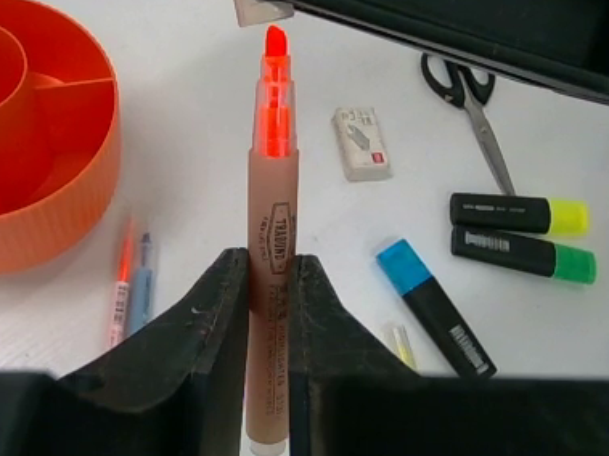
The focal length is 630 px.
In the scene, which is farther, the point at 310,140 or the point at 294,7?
the point at 310,140

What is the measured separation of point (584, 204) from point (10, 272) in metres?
0.398

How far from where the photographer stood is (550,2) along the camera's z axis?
125 mm

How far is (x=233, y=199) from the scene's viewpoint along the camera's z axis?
432 mm

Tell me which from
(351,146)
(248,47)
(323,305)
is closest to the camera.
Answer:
(323,305)

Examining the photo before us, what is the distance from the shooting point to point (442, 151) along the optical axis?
48.9 centimetres

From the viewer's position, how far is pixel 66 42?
14.44 inches

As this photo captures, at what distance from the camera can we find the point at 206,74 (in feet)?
1.552

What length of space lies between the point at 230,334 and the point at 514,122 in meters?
0.464

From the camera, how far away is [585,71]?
0.122 metres

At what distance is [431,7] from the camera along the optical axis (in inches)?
4.82

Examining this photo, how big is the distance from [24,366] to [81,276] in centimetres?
6.1

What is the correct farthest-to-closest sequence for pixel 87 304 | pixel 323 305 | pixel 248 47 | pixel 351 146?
pixel 248 47 → pixel 351 146 → pixel 87 304 → pixel 323 305

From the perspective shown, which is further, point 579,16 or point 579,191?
point 579,191

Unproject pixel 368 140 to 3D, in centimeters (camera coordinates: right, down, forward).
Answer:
(4.7, -6.5, 46.0)

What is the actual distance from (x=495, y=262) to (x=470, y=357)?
77 millimetres

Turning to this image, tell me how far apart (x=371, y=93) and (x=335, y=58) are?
4.3cm

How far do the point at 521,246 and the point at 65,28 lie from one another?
1.094 feet

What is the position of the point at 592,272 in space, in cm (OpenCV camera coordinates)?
(20.5, 3.1, 45.2)

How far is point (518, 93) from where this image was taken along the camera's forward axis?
0.532m

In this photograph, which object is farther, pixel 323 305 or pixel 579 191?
pixel 579 191

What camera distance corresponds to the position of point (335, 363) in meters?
0.084

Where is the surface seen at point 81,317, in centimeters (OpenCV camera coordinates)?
(-13.4, 5.3, 37.7)
